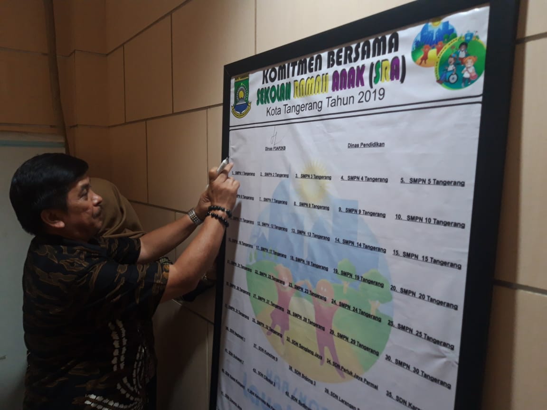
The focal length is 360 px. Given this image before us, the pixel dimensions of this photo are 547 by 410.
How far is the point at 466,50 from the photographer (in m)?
0.56

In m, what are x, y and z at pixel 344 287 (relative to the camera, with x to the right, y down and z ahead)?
(0.15, 0.18, 0.77)

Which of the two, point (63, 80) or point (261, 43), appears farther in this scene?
point (63, 80)

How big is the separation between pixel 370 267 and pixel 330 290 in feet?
0.42

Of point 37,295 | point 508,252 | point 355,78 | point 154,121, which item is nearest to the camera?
point 508,252

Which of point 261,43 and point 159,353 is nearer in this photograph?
point 261,43

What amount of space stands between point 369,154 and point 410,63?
6.8 inches

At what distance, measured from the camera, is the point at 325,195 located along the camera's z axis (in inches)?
31.4

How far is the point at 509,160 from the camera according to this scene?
0.54 metres

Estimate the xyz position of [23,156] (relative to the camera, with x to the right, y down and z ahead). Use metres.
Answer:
(-1.26, -0.24, 1.81)

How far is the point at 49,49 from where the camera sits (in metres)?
1.86

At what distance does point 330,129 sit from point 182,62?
0.81 m

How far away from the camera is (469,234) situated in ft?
1.83

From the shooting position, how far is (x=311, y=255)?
32.9 inches

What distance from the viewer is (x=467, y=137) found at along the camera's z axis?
0.56m

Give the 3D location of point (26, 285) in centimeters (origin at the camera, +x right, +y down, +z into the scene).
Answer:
(-68, 22, 99)

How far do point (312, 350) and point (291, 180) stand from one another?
403 millimetres

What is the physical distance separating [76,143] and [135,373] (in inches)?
53.5

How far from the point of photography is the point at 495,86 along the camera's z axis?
524 millimetres

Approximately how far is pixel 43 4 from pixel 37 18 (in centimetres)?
7

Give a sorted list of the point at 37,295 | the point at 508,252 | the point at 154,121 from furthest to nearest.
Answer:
the point at 154,121 > the point at 37,295 > the point at 508,252

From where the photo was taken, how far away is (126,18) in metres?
1.74

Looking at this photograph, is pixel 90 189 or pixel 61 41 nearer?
pixel 90 189
